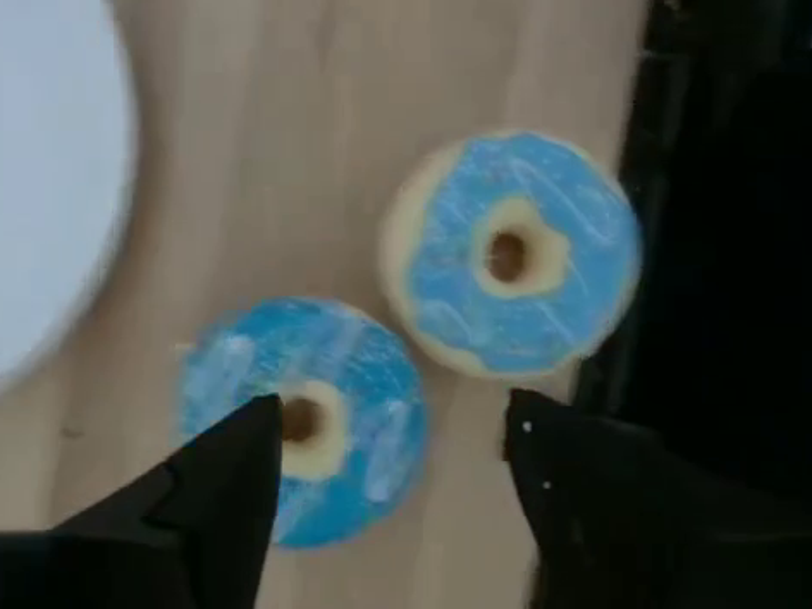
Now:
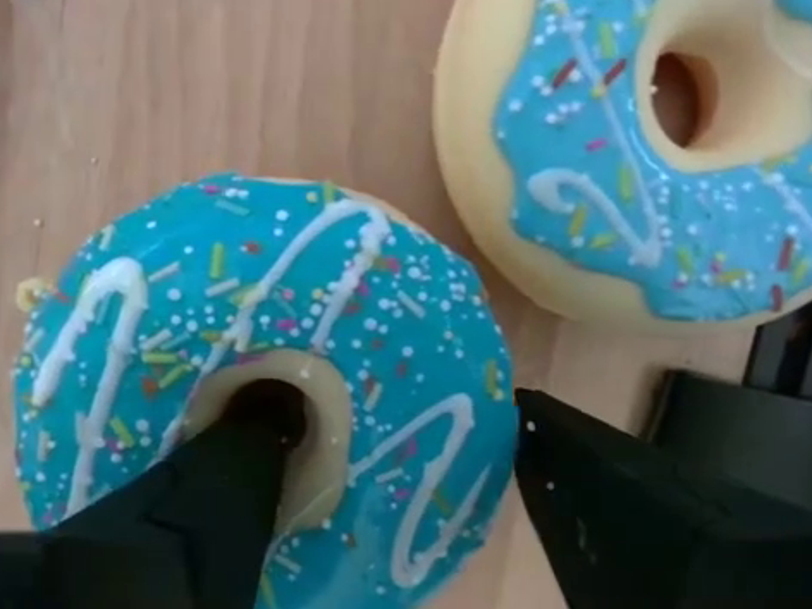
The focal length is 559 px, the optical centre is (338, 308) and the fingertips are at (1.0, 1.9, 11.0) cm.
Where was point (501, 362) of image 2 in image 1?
[415, 384]
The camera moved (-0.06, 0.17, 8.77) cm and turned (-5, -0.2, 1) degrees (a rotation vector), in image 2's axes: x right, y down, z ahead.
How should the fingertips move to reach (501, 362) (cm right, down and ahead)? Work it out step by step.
In image 1: (415, 384)
Lens distortion: small
Without the rotation = (415, 384) rotated by (5, 0.2, -1) degrees = (417, 333)
Shift in x = 417 - 501 = -84 px
Pixels from centre = 417 - 338 = 79 px
Depth = (focal length × move right - pixels from centre × move ahead) / shift = (559 × (-0.06) - 79 × 8.77) / (-84) = (-33.54 - 692.83) / (-84) = -726.37 / (-84) = 8.6 cm
Right of the camera = (x - centre x) × depth / focal length = (501 - 338) × 8.6 / 559 = 2.5 cm
Down from the camera = (y - centre y) × depth / focal length = (362 - 308) × 8.6 / 559 = 0.8 cm
Offset = (right, down, depth) - fingertips = (2.5, 0.8, 8.6) - (1.0, 1.9, 11.0) = (1.5, -1.1, -2.4) cm
Would the fingertips close on that exact spot? maybe
